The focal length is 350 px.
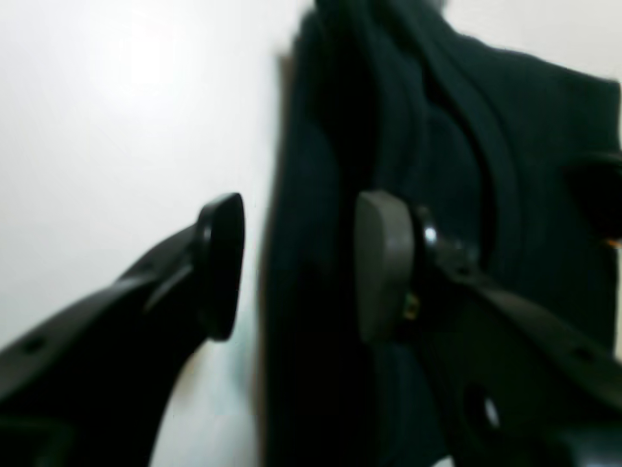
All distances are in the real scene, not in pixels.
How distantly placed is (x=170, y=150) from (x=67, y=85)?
0.115ft

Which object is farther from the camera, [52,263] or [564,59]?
[564,59]

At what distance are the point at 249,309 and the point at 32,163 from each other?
0.275ft

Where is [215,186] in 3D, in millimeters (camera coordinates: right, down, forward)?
(-36, -18, 133)

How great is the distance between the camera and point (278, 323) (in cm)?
13.6

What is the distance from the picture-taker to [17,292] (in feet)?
0.33

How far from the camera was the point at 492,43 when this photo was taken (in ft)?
0.74

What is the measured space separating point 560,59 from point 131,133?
31.8 cm

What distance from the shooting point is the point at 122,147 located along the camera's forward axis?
4.58 inches

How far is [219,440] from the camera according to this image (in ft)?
0.44

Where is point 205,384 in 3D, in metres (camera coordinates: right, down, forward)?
(-0.040, 0.057, 0.132)

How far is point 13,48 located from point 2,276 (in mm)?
68

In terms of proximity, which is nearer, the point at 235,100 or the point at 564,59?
the point at 235,100

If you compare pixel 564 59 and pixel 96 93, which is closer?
pixel 96 93

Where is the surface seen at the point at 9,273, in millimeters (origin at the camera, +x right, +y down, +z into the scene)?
(-89, 12, 101)

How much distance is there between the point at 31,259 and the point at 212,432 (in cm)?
8.8

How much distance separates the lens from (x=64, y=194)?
0.354ft

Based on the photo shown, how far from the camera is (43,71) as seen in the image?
0.348 ft

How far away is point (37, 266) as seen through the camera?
0.10 m

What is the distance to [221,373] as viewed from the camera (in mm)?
136

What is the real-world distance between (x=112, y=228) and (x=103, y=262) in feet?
0.04
